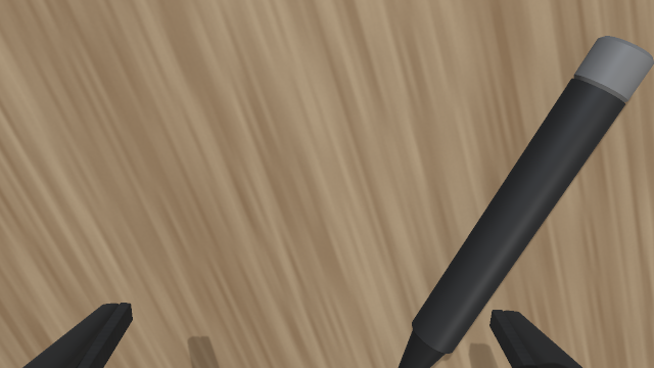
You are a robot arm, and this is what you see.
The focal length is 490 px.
**Question:** Quick check: how far is the point at (309,230) from the marker at (527,196)? (in centimeters) Round it.
**Answer:** I'd say 6 centimetres.

**Question:** Tell me the distance from the viewpoint to the marker at (527,196). (in centimeters) Round it.
**Answer:** Approximately 13 centimetres.

**Question:** What depth does the camera see the point at (115,47) at? (in centimeters) Round it.
**Answer:** That's 12 centimetres.

**Question:** Not the pixel distance, the real one: how far is the point at (8,104) from the point at (246,194)? (in centimeters) Round it.
**Answer:** Close to 7 centimetres.

